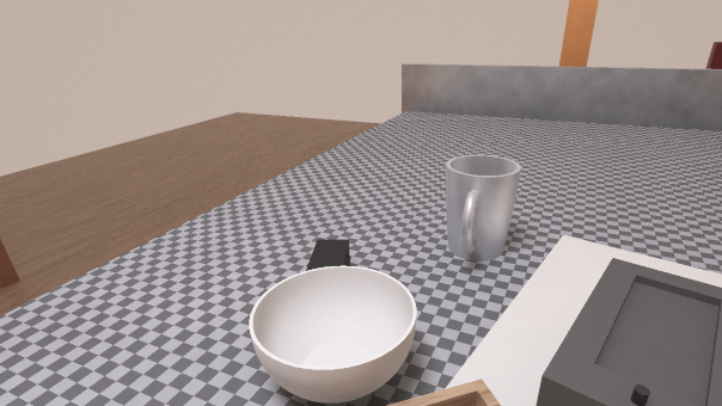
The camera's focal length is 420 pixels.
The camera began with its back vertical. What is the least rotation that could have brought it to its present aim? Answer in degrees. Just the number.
23
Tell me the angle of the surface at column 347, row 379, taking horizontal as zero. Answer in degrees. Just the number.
85
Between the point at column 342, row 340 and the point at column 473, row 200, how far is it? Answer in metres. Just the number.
0.165
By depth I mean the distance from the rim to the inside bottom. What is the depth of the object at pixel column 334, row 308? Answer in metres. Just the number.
0.051
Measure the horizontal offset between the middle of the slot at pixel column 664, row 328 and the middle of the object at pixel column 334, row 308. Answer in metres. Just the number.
0.189
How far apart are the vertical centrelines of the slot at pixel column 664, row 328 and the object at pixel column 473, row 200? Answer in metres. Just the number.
0.222
